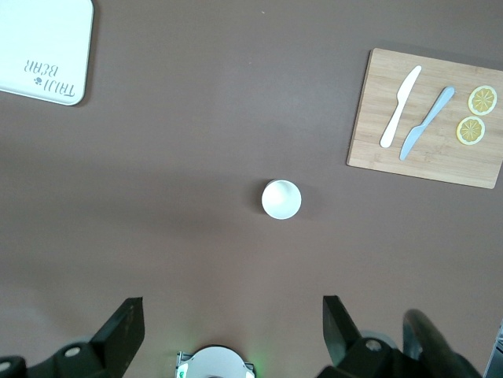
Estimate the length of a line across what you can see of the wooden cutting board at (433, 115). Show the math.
True span ~ 23.8 cm
Opposite edges: (422, 177), (443, 60)
Apparent span = sqrt((443 - 422)**2 + (177 - 60)**2) = 119 px
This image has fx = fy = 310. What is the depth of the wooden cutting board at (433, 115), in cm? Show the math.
Distance from the camera = focal length * true span / apparent span = 310 * 23.8 / 119 = 62.0 cm
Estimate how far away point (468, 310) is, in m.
0.73
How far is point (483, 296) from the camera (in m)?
0.72
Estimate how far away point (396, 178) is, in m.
0.66
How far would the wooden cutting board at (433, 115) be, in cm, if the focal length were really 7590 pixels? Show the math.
Distance from the camera = focal length * true span / apparent span = 7590 * 23.8 / 119 = 1518.0 cm
